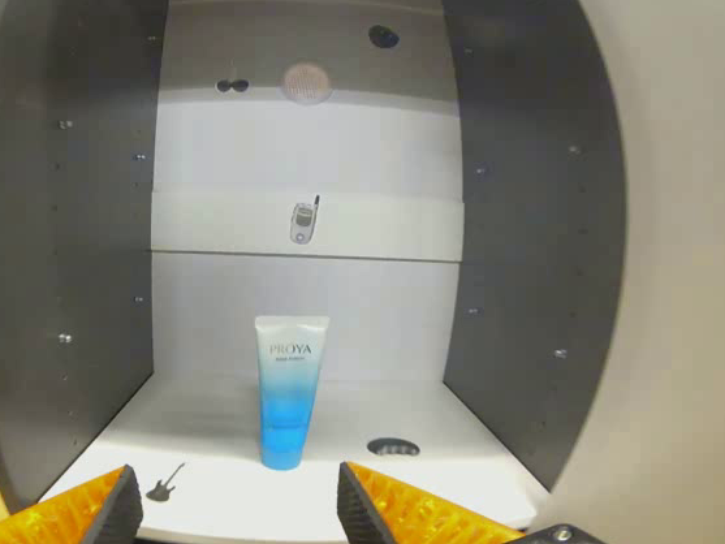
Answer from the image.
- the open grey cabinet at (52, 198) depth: 213 millimetres
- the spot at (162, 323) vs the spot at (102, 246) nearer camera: the spot at (102, 246)
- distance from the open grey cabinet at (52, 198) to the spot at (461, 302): 427 millimetres
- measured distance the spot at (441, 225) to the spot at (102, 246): 361 millimetres
